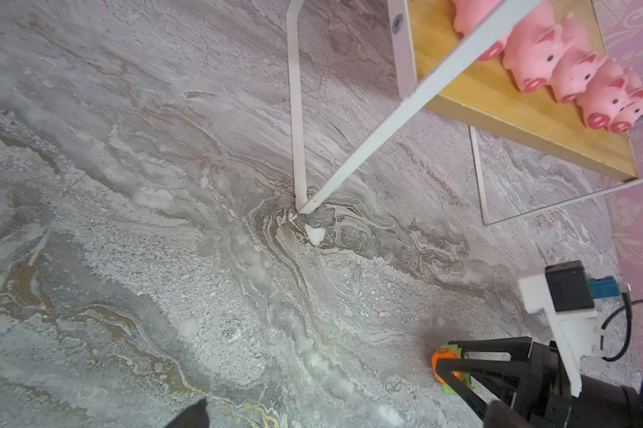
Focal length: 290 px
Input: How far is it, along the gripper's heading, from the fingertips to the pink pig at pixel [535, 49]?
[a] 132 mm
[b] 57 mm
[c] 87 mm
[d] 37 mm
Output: a
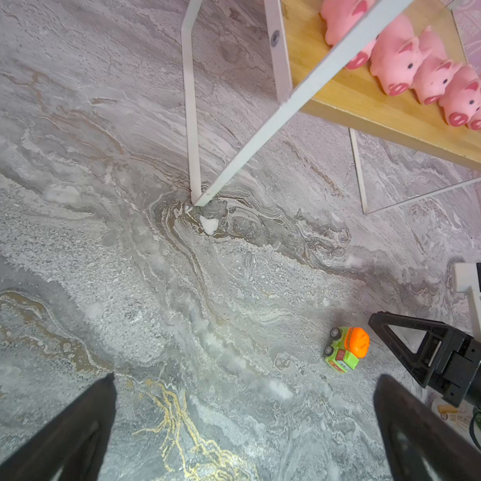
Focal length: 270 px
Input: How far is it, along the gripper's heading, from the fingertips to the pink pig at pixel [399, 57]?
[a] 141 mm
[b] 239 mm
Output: a
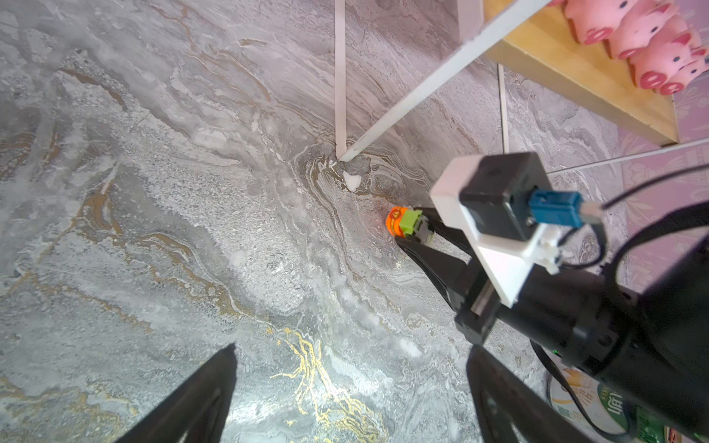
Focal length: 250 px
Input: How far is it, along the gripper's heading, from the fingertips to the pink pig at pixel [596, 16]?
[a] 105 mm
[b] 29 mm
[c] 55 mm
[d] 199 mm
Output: a
